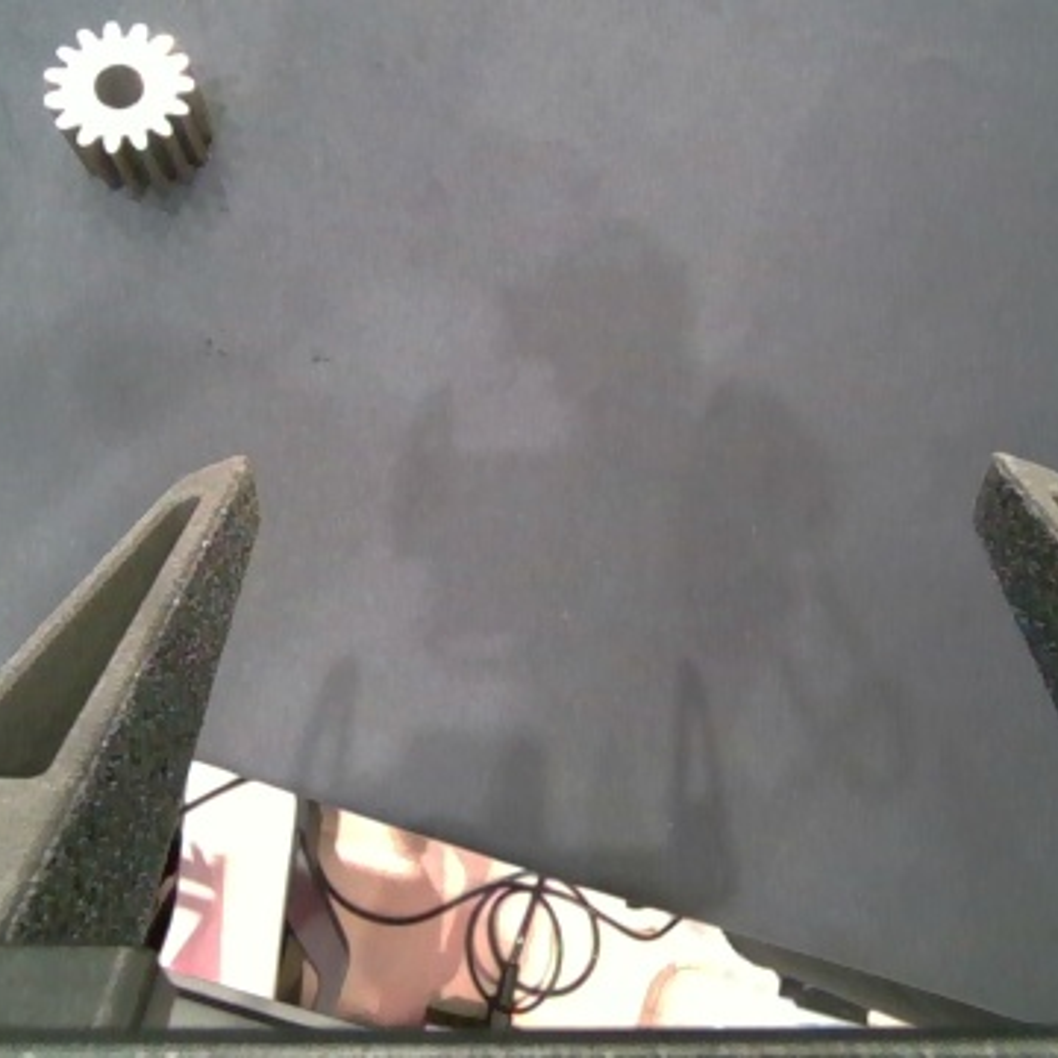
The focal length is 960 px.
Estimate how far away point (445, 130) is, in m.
0.308
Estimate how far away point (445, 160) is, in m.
0.307
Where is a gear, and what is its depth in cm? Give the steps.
Location: (121, 101)
Edge pixels: (64, 130), (194, 84)
Span in pixels = sqrt((194 - 64)^2 + (130 - 84)^2) = 138 px
Actual span: about 3.9 cm
Depth = focal length * actual span / span in pixels = 960 * 3.9 / 138 = 27.1 cm
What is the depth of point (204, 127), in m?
0.294
